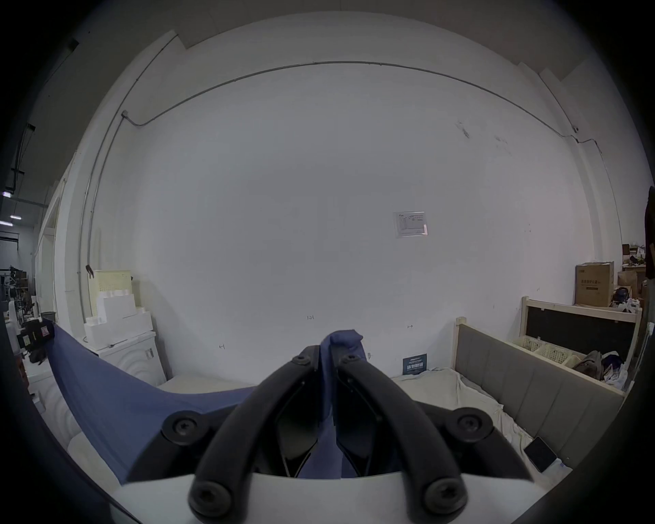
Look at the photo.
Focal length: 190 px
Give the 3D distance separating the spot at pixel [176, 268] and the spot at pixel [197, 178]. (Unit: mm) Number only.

690

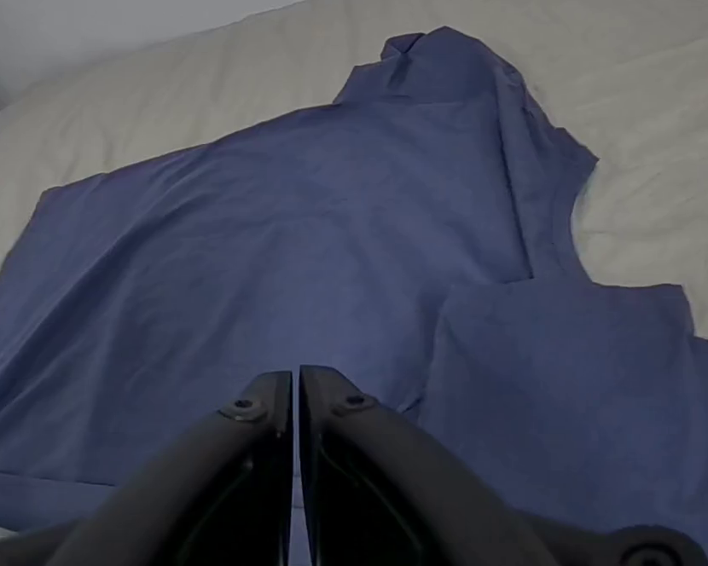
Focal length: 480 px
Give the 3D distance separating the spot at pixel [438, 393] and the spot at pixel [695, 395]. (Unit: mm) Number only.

150

